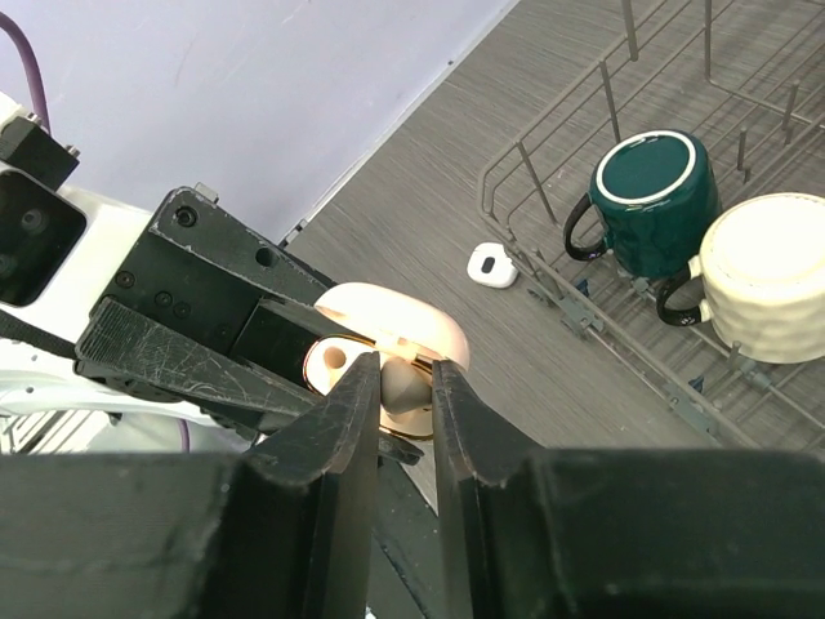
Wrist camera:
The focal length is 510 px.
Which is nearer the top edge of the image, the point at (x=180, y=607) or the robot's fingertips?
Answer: The robot's fingertips
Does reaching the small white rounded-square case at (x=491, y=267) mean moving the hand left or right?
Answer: Right
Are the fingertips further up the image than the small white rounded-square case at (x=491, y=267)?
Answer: No
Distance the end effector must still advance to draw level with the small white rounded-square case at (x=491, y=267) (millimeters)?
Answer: 277 millimeters
